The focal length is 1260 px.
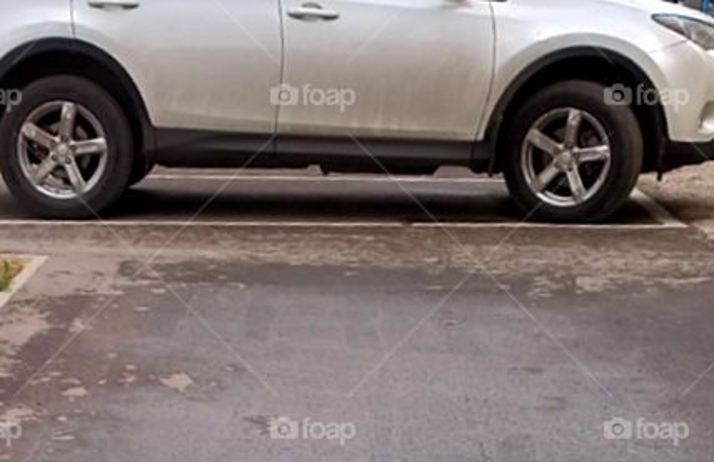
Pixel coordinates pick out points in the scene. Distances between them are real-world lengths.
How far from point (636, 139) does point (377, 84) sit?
1.59 meters

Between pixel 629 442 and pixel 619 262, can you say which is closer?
pixel 629 442

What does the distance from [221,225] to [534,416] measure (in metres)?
3.34

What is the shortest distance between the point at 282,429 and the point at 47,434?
84 centimetres

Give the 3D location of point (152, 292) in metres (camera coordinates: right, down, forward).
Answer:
(-1.00, 0.30, 6.18)

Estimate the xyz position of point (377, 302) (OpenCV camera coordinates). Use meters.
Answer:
(0.10, 0.34, 6.16)

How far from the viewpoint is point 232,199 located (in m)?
8.59

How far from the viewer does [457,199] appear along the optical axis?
8.78 meters

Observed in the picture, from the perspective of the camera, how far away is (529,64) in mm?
7564

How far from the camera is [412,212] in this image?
8.33 m

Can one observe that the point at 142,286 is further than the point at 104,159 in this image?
No

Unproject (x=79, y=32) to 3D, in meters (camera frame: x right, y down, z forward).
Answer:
(-1.67, -1.19, 7.42)

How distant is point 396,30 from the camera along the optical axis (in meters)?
7.54

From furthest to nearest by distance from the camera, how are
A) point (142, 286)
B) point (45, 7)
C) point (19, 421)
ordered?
point (45, 7), point (142, 286), point (19, 421)

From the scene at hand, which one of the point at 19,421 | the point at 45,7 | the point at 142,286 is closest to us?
the point at 19,421

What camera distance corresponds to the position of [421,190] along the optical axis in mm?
9056

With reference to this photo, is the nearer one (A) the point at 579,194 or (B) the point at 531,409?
(B) the point at 531,409

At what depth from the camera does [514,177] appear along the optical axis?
7814mm

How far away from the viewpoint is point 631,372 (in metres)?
5.30

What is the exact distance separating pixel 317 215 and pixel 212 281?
5.95ft

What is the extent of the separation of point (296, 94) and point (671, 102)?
7.45 feet

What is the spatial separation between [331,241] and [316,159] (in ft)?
1.94

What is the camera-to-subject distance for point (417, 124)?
7654mm
